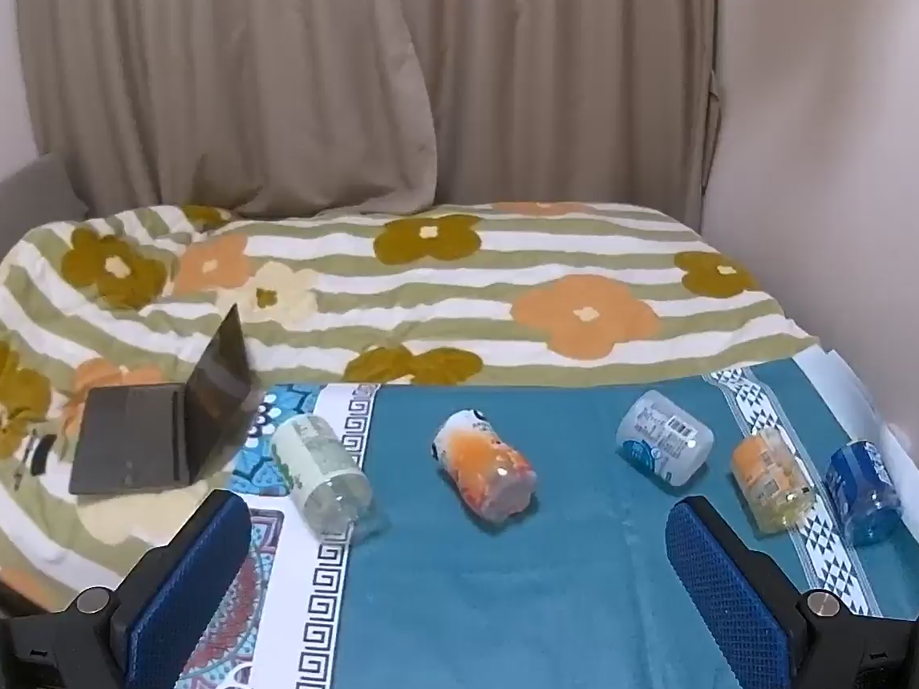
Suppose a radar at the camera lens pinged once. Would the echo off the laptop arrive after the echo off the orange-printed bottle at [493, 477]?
yes

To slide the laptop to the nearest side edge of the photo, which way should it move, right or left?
left

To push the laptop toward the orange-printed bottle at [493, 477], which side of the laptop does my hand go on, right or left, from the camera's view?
left

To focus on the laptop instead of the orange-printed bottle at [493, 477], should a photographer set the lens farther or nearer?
farther

